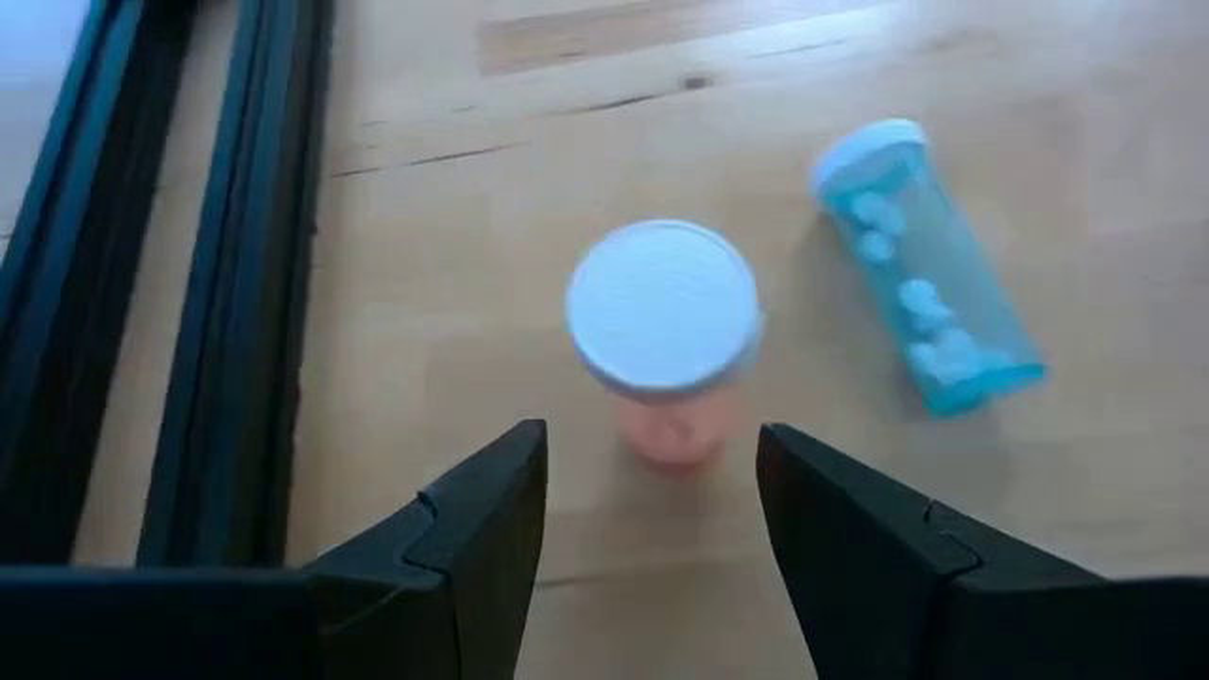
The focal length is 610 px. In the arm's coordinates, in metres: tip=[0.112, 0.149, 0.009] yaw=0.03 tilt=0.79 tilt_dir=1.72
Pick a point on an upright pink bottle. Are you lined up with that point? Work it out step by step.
Upright pink bottle: at (664, 365)
Where the gripper would land if lowered straight down: (665, 451)
Gap right in the image: about 0.001 m
Gap up in the image: about 0.007 m
Image right, in the arm's axes = (cos(yaw), sin(yaw)) = (cos(0.03), sin(0.03)) = (1.000, 0.030)
Image up, in the arm's axes = (-sin(yaw), cos(yaw)) = (-0.030, 1.000)
Move = gap right * image right + gap up * image up = 0.001 * (1.000, 0.030) + 0.007 * (-0.030, 1.000) = (0.001, 0.007) m
Target = tip + move = (0.112, 0.149) + (0.001, 0.007) = (0.113, 0.156) m
Distance to move = sqrt(0.001^2 + 0.007^2) = 0.007 m
Lined up (within 0.02 m)? 0.007 < 0.02, so yes
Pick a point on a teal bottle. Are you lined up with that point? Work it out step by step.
Teal bottle: at (924, 316)
Where the gripper would land if lowered straight down: (665, 451)
Gap right in the image: about 0.059 m
Gap up in the image: about 0.035 m
Image right, in the arm's axes = (cos(yaw), sin(yaw)) = (cos(0.03), sin(0.03)) = (1.000, 0.030)
Image up, in the arm's axes = (-sin(yaw), cos(yaw)) = (-0.030, 1.000)
Move = gap right * image right + gap up * image up = 0.059 * (1.000, 0.030) + 0.035 * (-0.030, 1.000) = (0.058, 0.037) m
Target = tip + move = (0.112, 0.149) + (0.058, 0.037) = (0.170, 0.186) m
Distance to move = sqrt(0.058^2 + 0.037^2) = 0.069 m
Lined up (within 0.02 m)? 0.069 >= 0.02, so no
